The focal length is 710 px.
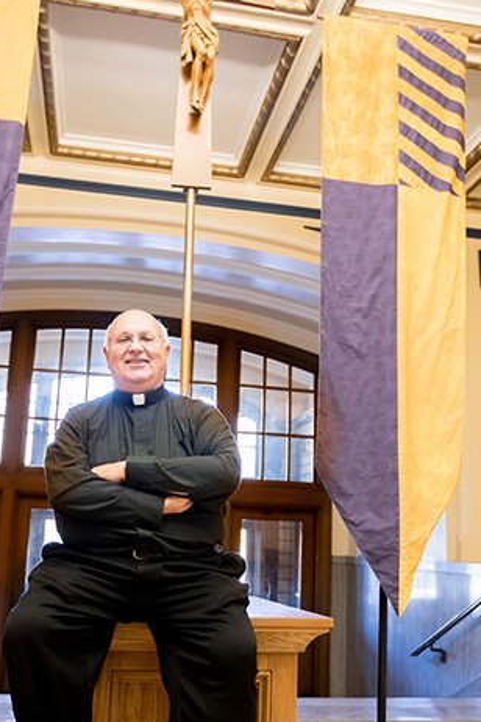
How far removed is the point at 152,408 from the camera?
1.90 metres

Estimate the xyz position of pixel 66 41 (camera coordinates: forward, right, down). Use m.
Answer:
(3.92, -0.94, -1.70)

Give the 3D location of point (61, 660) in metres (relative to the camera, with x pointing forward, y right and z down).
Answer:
(1.44, -0.38, 0.64)

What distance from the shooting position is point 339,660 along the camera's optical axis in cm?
615

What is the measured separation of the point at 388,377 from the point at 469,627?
328 centimetres

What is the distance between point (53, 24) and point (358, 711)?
370 centimetres

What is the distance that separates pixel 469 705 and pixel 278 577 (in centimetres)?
303

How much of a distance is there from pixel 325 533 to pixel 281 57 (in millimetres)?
4062

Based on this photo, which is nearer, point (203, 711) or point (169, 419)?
point (203, 711)

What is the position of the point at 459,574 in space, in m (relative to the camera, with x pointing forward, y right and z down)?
(5.00, 1.56, 1.52)

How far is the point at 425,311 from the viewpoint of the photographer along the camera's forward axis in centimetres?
246

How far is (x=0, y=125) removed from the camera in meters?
2.18

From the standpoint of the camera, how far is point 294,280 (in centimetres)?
553

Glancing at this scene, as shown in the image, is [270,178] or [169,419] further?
[270,178]

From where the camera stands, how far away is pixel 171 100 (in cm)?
441

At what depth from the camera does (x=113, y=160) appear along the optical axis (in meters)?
4.88

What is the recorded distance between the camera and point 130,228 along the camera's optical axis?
16.2 ft

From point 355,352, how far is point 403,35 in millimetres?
1188

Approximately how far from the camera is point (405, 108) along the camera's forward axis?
263cm

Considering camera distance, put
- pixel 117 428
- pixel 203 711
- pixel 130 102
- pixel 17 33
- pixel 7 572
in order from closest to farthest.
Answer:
pixel 203 711, pixel 117 428, pixel 17 33, pixel 130 102, pixel 7 572

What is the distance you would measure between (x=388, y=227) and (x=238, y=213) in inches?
106

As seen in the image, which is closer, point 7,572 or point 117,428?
point 117,428

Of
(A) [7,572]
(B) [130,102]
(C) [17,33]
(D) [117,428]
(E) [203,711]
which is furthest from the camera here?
(A) [7,572]
